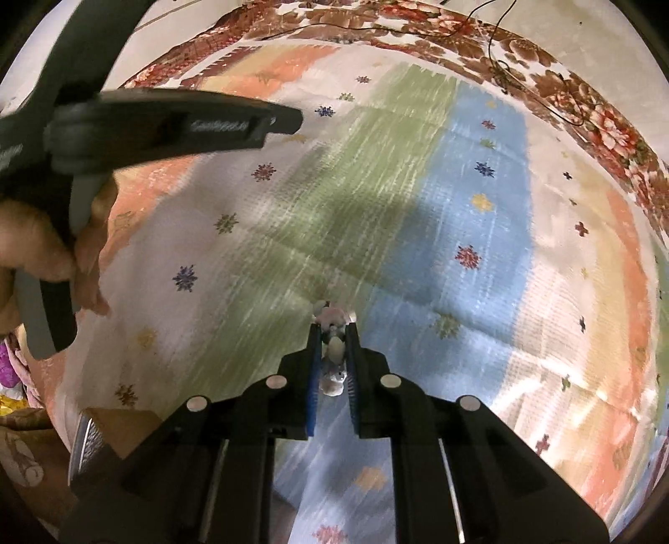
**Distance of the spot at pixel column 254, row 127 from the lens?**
7.8 centimetres

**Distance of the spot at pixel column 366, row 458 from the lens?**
13.3 centimetres

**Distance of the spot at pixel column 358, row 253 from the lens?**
18.9 centimetres

